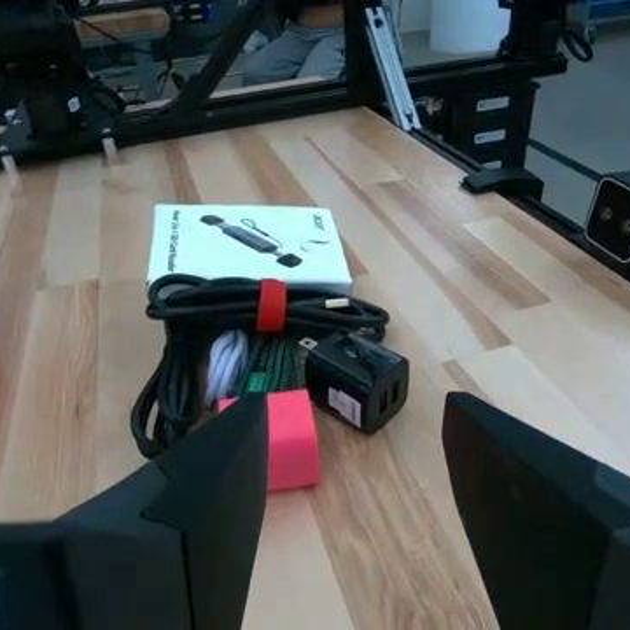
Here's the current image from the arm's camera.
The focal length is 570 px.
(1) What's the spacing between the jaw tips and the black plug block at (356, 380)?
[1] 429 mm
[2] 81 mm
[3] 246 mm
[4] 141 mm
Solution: [4] 141 mm
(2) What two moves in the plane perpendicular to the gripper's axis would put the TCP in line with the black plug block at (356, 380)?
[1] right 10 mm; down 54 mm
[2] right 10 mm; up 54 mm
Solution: [1] right 10 mm; down 54 mm
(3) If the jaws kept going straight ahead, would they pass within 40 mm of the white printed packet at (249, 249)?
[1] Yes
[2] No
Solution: [2] No
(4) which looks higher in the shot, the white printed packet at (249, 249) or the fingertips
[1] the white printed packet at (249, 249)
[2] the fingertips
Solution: [1] the white printed packet at (249, 249)
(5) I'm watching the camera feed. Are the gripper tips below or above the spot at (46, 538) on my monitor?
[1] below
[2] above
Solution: [2] above
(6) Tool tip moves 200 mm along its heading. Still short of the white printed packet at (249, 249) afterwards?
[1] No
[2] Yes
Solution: [2] Yes
